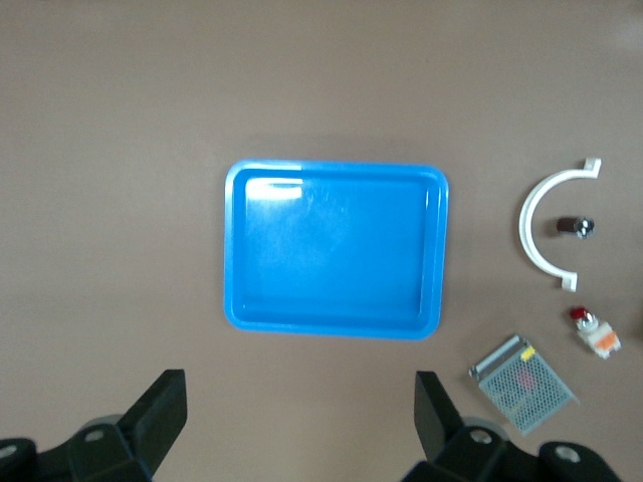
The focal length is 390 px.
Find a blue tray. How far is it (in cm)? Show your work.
Pixel: (336, 243)
Opposite edges: (226, 244), (443, 254)
Size in the image = √((443 - 226)² + (254 - 244)²) = 217 px
True size ≈ 33.2 cm
Distance = focal length × true size / size in the image = 390 × 33.2 / 217 = 59.7 cm
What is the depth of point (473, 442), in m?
0.102
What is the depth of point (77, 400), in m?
0.668
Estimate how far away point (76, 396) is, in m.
0.667
